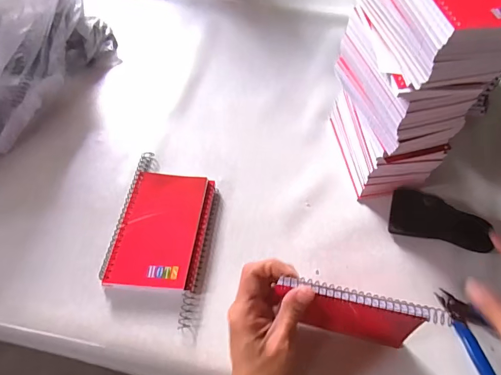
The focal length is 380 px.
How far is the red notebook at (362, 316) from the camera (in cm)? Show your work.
Edges: (273, 287), (450, 326)
True size: about 16.3 cm
Apparent size = sqrt((450 - 273)^2 + (326 - 287)^2) = 181 px
Depth = focal length * true size / apparent size = 380 * 16.3 / 181 = 34.2 cm
